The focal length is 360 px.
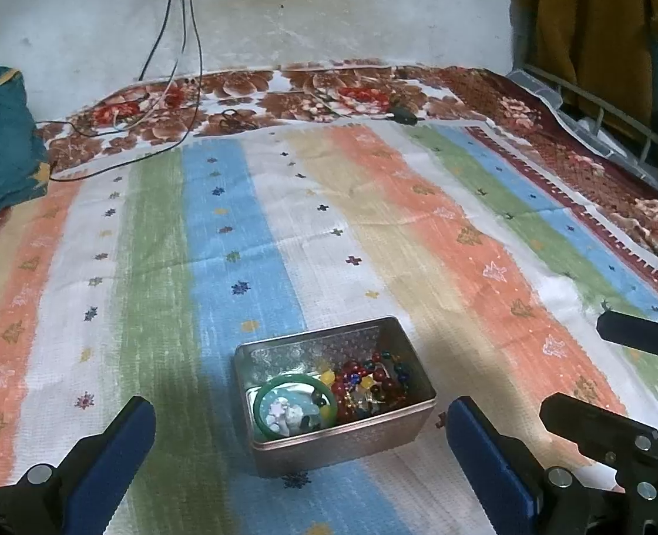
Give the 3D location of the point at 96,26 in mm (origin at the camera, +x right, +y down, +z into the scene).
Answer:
(-611, -690, 676)

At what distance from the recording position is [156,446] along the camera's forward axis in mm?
251

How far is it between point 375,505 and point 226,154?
0.642m

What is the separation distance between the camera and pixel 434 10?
95.1cm

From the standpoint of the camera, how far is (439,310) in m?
0.398

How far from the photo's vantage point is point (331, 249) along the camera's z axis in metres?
0.462

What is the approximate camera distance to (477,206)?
583 mm

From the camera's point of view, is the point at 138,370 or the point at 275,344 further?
the point at 138,370

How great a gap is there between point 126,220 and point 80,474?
1.712 ft

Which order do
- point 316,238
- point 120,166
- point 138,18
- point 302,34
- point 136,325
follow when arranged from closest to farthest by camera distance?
point 136,325 < point 316,238 < point 120,166 < point 138,18 < point 302,34

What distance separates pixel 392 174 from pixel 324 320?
1.173ft

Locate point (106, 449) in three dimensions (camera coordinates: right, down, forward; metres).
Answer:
(-0.058, 0.047, 0.072)

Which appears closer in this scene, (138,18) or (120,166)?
(120,166)

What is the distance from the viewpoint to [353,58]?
1.010 m

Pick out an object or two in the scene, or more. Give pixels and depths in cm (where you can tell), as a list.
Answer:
- rectangular metal tin [353,445]: 24.5 cm
- floral blanket [353,96]: 90.8 cm
- green bangle [294,404]
- striped cloth [235,243]: 46.9 cm

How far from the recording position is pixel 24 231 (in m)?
0.473

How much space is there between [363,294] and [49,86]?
1.058 m

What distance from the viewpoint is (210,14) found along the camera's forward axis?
2.584ft
